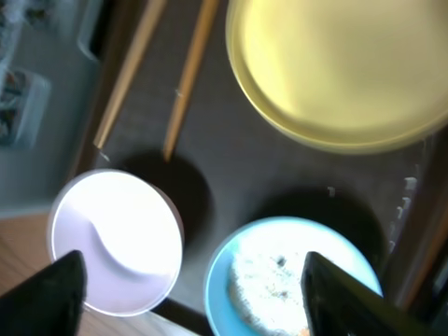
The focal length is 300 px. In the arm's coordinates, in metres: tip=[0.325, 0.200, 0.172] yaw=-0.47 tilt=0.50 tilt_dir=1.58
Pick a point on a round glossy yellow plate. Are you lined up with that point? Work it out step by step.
Round glossy yellow plate: pixel (362, 71)
Going straight down, the gripper lands at: (241, 209)
Offset right in the picture ≈ 0.095 m
Offset up in the picture ≈ 0.112 m
Picture right, in the arm's axes = (cos(yaw), sin(yaw)) = (cos(-0.47), sin(-0.47)) = (0.892, -0.453)
Picture up, in the arm's axes = (-sin(yaw), cos(yaw)) = (0.453, 0.892)
Move = offset right × picture right + offset up × picture up = 0.095 × (0.892, -0.453) + 0.112 × (0.453, 0.892) = (0.135, 0.057) m
Goal = tip + move = (0.325, 0.200) + (0.135, 0.057) = (0.460, 0.257) m
Distance to move = √(0.135² + 0.057²) = 0.147 m
Lined up (within 0.02 m)? 0.147 ≥ 0.02, so no
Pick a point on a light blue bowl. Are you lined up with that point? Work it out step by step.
Light blue bowl: pixel (308, 234)
Going straight down, the gripper lands at: (241, 209)
Offset right in the picture ≈ 0.052 m
Offset up in the picture ≈ -0.015 m
Picture right, in the arm's axes = (cos(yaw), sin(yaw)) = (cos(-0.47), sin(-0.47)) = (0.892, -0.453)
Picture up, in the arm's axes = (-sin(yaw), cos(yaw)) = (0.453, 0.892)
Move = offset right × picture right + offset up × picture up = 0.052 × (0.892, -0.453) + (-0.015) × (0.453, 0.892) = (0.040, -0.037) m
Goal = tip + move = (0.325, 0.200) + (0.040, -0.037) = (0.365, 0.163) m
Distance to move = √(0.040² + (-0.037)²) = 0.054 m
Lined up (within 0.02 m)? 0.054 ≥ 0.02, so no
